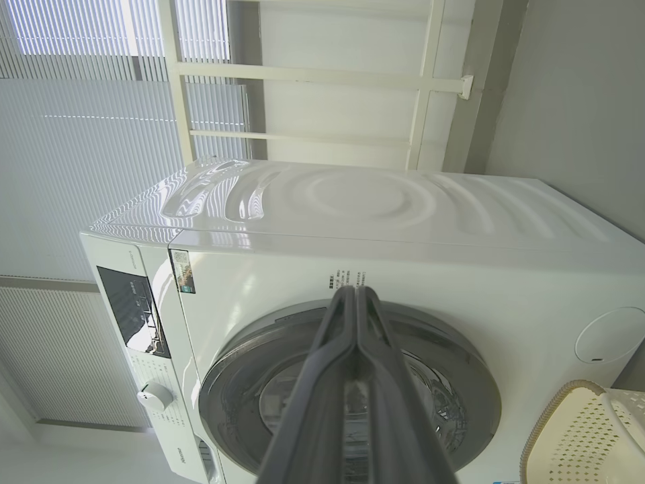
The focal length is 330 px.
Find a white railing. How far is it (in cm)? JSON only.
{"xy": [422, 83], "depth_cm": 100.4}
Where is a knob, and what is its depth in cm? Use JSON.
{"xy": [153, 395], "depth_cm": 51.7}
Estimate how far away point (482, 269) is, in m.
0.39
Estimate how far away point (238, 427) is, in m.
0.50
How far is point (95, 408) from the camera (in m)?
1.82
